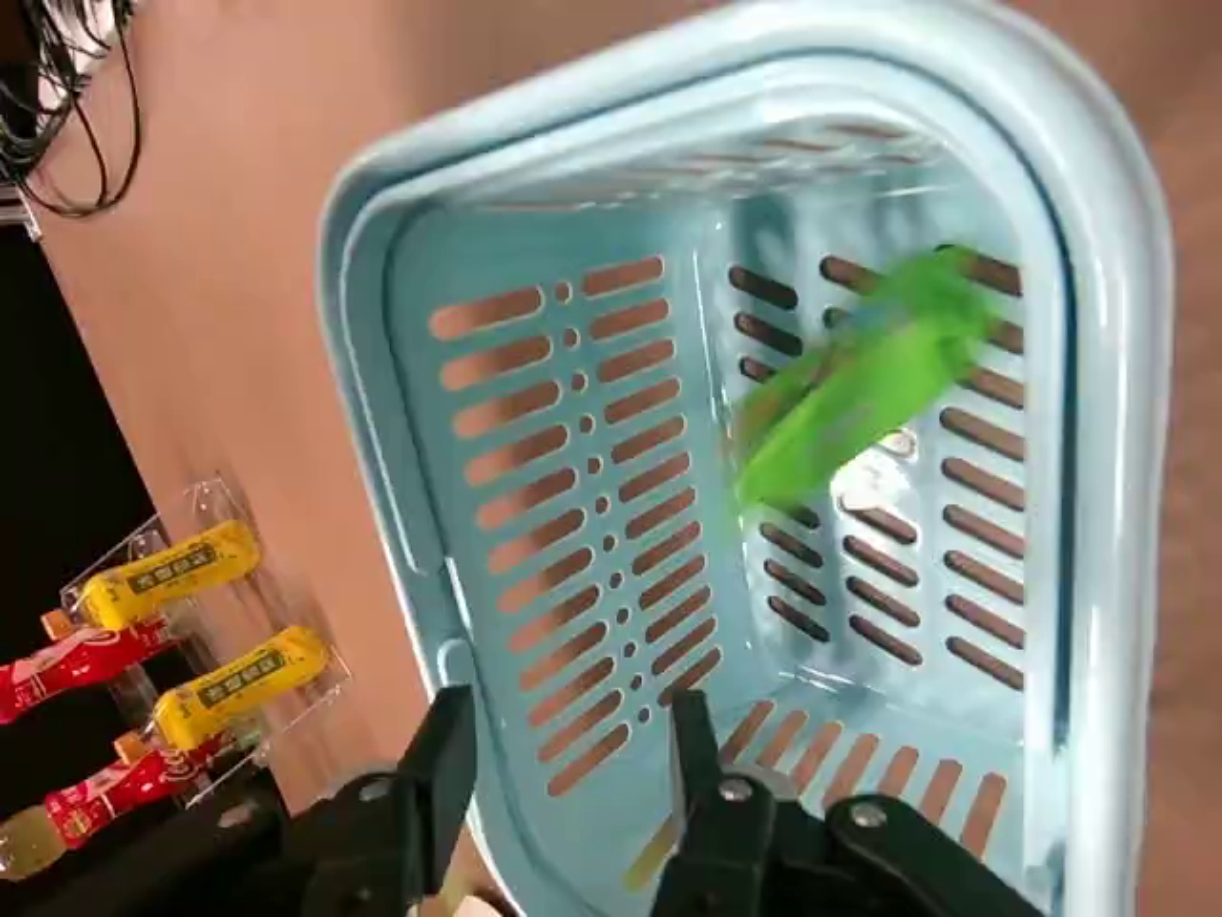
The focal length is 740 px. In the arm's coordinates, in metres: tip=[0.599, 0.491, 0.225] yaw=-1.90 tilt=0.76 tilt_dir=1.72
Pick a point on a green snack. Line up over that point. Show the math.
Green snack: at (909, 342)
Where the gripper would land: (932, 417)
Offset right in the picture ≈ -0.005 m
Offset up in the picture ≈ 0.039 m
Picture right, in the arm's axes = (cos(yaw), sin(yaw)) = (cos(-1.90), sin(-1.90)) = (-0.323, -0.946)
Picture up, in the arm's axes = (-sin(yaw), cos(yaw)) = (0.946, -0.323)
Move = offset right × picture right + offset up × picture up = -0.005 × (-0.323, -0.946) + 0.039 × (0.946, -0.323) = (0.039, -0.008) m
Target = tip + move = (0.599, 0.491) + (0.039, -0.008) = (0.638, 0.483) m
Distance to move = √(0.039² + (-0.008)²) = 0.040 m
Lined up to begin with (within 0.02 m)? 0.040 ≥ 0.02, so no
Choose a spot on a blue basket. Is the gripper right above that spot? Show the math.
Blue basket: at (569, 266)
Where the gripper would land: (932, 417)
Offset right in the picture ≈ -0.126 m
Offset up in the picture ≈ 0.060 m
Picture right, in the arm's axes = (cos(yaw), sin(yaw)) = (cos(-1.90), sin(-1.90)) = (-0.323, -0.946)
Picture up, in the arm's axes = (-sin(yaw), cos(yaw)) = (0.946, -0.323)
Move = offset right × picture right + offset up × picture up = -0.126 × (-0.323, -0.946) + 0.060 × (0.946, -0.323) = (0.097, 0.100) m
Target = tip + move = (0.599, 0.491) + (0.097, 0.100) = (0.696, 0.591) m
Distance to move = √(0.097² + 0.100²) = 0.139 m
Lined up (within 0.02 m)? 0.139 ≥ 0.02, so no
